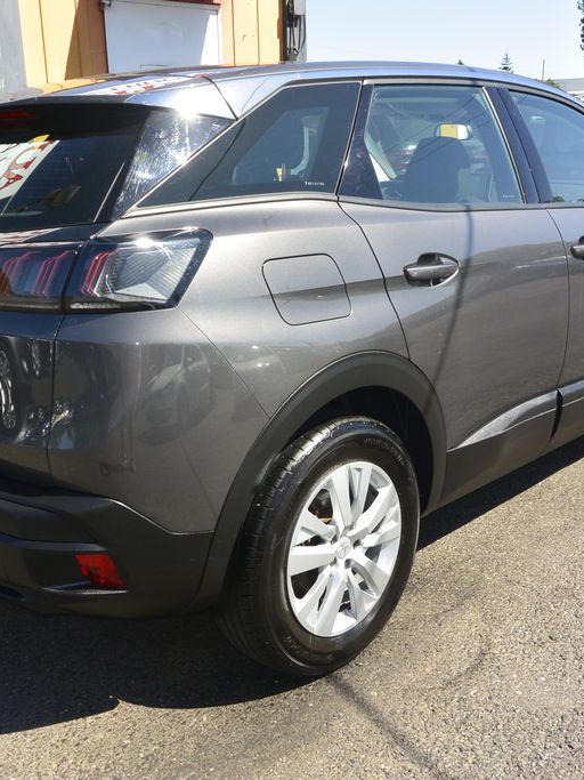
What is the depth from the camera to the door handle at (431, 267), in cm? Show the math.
Edges: (407, 281), (453, 257)
Physical span parallel to the image plane ~ 14.6 cm
Apparent span = sqrt((453 - 407)**2 + (281 - 257)**2) = 52 px
Focal length ~ 880 px
Depth = focal length * physical span / apparent span = 880 * 14.6 / 52 = 247.1 cm
